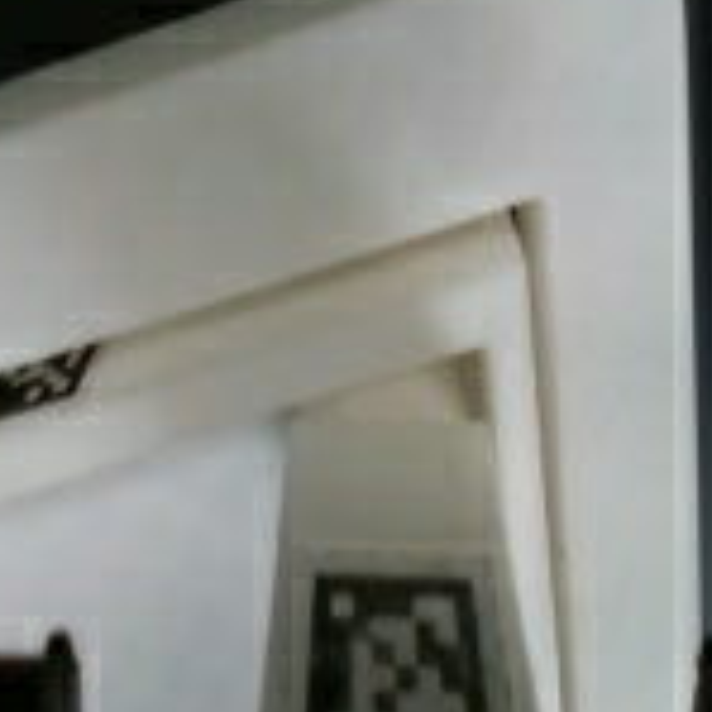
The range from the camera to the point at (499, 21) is 10 cm.
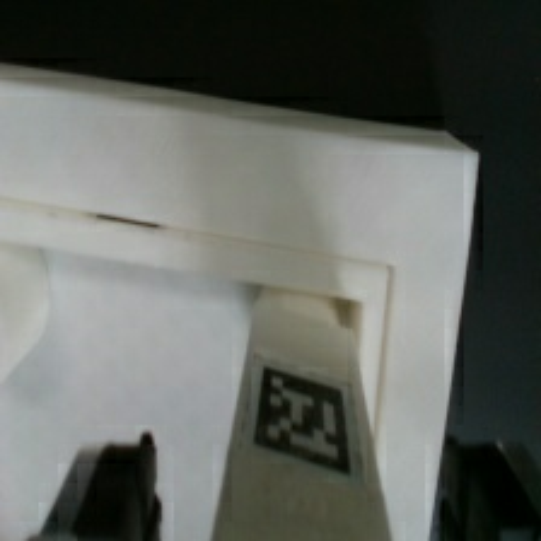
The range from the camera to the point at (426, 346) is 12 cm.
